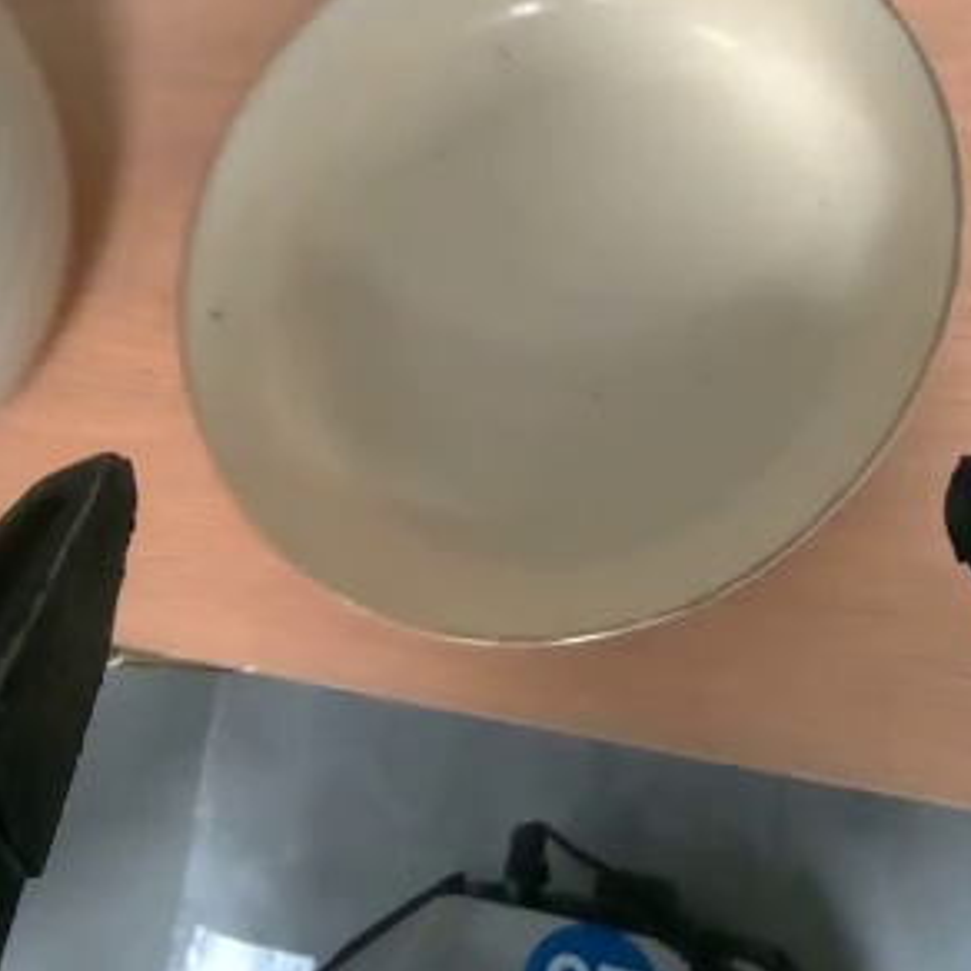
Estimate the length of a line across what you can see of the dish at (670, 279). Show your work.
Physical size: about 15.2 cm
Endpoints: (184, 279), (956, 279)
Size in pixels = 956 - 184 = 772 px
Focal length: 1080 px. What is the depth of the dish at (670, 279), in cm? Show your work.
Distance = focal length * physical size / size in pixels = 1080 * 15.2 / 772 = 21.3 cm
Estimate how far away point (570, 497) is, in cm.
22.2
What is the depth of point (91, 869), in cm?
93.2
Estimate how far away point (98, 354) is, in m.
0.274
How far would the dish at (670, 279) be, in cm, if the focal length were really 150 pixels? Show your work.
Distance = focal length * physical size / size in pixels = 150 * 15.2 / 772 = 3.0 cm
